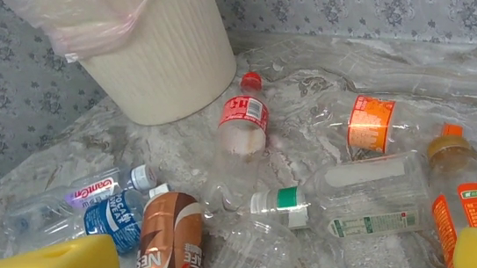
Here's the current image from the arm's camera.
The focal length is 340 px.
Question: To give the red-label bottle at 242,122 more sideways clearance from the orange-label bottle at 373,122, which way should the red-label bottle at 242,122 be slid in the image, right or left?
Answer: left

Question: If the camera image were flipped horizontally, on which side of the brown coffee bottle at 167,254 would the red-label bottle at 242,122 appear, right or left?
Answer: left

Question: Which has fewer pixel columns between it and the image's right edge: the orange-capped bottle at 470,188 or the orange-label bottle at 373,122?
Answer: the orange-capped bottle

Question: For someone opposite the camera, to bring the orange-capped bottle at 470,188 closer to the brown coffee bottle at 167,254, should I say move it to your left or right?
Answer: right

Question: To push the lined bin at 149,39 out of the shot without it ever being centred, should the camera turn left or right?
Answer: right

